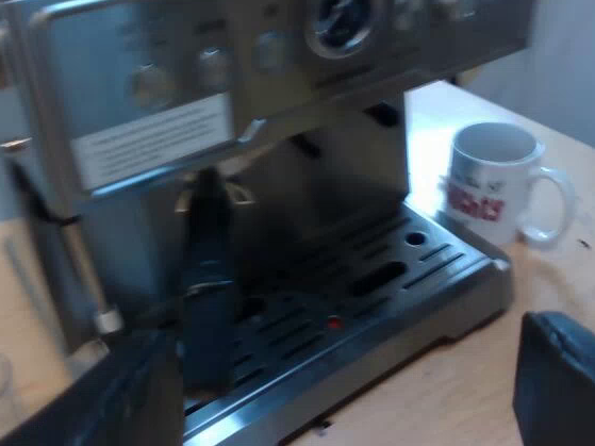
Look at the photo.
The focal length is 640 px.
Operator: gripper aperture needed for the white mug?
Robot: ~10.7 centimetres
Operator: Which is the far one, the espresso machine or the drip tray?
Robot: The drip tray
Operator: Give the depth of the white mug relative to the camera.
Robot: ~55.6 centimetres
